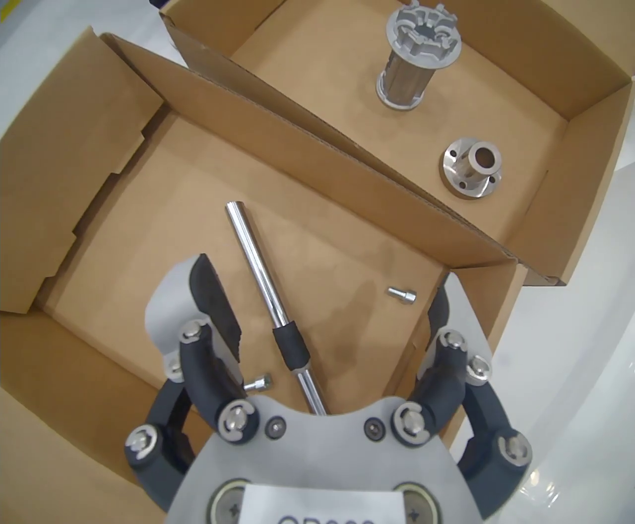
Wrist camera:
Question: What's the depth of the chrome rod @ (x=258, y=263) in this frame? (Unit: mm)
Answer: 183 mm.

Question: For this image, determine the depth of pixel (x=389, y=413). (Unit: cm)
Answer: It's about 6.3 cm away.

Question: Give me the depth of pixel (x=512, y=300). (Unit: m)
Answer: I'd estimate 0.142 m.

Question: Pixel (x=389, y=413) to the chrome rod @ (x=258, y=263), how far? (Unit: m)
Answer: That's roughly 0.142 m.

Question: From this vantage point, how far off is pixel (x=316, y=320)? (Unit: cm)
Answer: Depth: 19.5 cm.

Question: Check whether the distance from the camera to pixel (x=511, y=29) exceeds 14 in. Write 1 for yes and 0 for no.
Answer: 0

